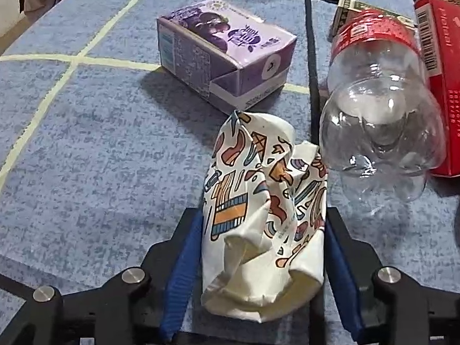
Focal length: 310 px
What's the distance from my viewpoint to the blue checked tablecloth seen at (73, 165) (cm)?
13.9cm
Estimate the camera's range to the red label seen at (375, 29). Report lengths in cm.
16.1cm
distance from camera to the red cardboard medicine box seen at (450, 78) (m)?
0.160m
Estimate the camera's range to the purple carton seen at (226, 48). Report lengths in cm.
15.8cm
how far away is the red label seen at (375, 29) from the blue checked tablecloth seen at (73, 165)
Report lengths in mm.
178mm
